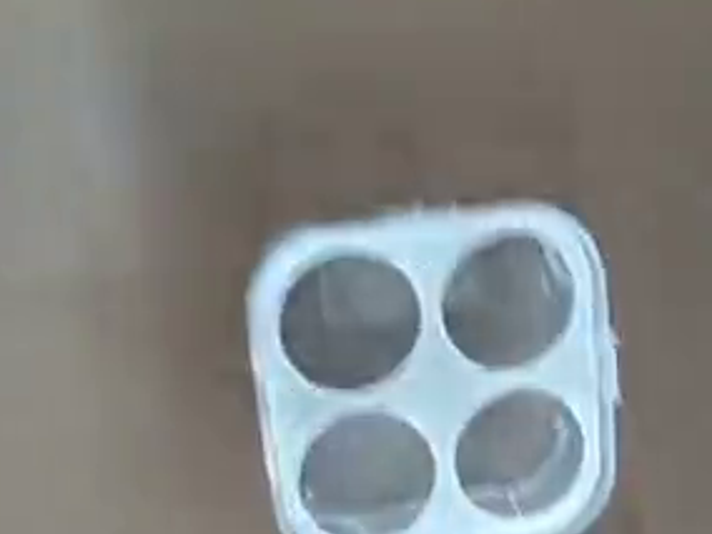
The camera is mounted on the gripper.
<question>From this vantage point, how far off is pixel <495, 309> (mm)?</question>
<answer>Roughly 301 millimeters from the viewpoint.</answer>
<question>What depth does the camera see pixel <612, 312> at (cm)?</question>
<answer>It's about 31.1 centimeters away.</answer>
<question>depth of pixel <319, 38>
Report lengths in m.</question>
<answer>Depth: 0.290 meters.</answer>
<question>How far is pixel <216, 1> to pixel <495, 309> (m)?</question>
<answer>Just about 0.122 meters.</answer>
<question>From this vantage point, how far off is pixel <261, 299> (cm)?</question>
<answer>26.5 centimeters or so.</answer>
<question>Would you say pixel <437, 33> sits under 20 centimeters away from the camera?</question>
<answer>no</answer>
